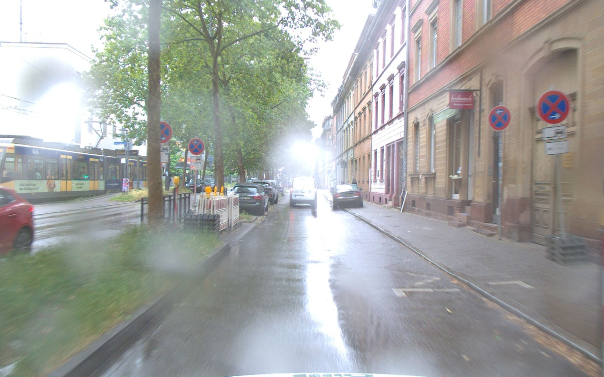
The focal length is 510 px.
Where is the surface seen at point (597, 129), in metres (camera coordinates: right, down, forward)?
(5.07, -0.93, 8.85)

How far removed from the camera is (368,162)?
3878cm

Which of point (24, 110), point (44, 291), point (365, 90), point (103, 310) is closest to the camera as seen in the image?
point (103, 310)

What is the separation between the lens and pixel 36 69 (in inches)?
1870

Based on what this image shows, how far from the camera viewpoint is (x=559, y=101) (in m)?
8.99

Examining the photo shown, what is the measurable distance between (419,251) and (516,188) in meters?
2.84

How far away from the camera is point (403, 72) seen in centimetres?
2592

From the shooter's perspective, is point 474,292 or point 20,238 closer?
point 474,292

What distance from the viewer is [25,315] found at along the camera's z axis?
510 cm

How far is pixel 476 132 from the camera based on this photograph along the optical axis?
15184 millimetres

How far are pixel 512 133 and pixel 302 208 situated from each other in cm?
2057

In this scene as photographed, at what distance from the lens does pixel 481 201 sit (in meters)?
14.5

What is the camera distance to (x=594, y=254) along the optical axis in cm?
878

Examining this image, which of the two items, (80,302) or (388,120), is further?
(388,120)

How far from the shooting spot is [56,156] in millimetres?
29782

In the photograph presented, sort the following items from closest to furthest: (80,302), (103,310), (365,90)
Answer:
(103,310) → (80,302) → (365,90)

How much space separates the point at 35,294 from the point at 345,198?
25329mm

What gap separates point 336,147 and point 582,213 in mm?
63057

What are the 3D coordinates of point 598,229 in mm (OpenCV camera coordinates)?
(5021, 724, 8739)

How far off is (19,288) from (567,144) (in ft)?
28.4

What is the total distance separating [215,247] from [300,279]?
3372 mm

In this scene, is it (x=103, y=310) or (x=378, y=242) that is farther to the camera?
(x=378, y=242)

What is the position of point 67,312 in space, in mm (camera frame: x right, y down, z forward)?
(-2572, 1297, 5446)
